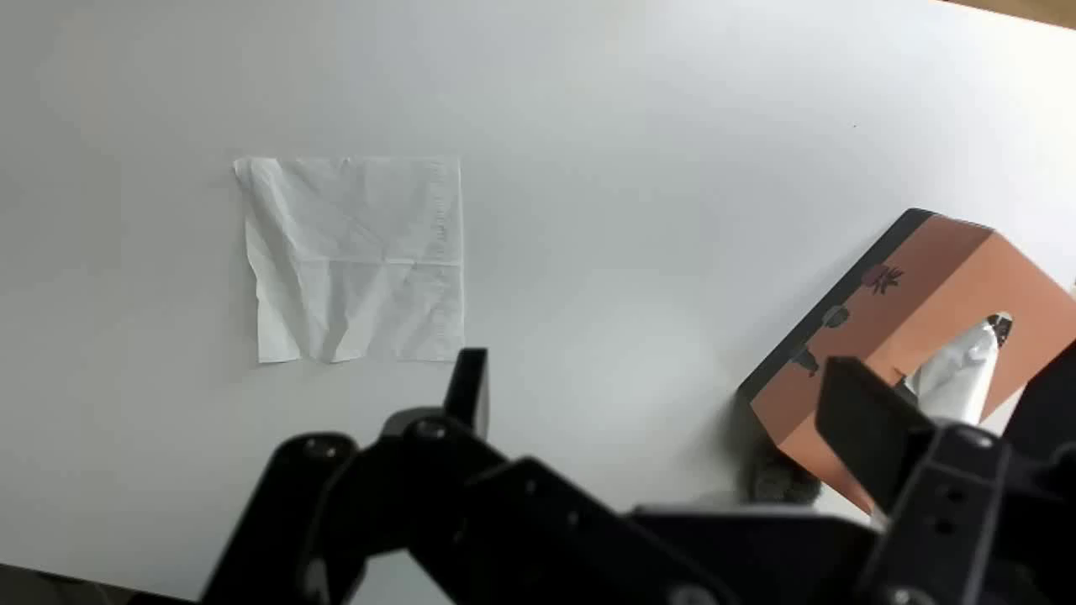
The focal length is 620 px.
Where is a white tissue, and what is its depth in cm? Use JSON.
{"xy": [353, 217], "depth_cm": 60.4}
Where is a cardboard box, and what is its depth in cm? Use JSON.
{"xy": [939, 276], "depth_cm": 48.3}
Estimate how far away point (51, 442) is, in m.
0.693
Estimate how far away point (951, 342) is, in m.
0.489
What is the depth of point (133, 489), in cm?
70.9
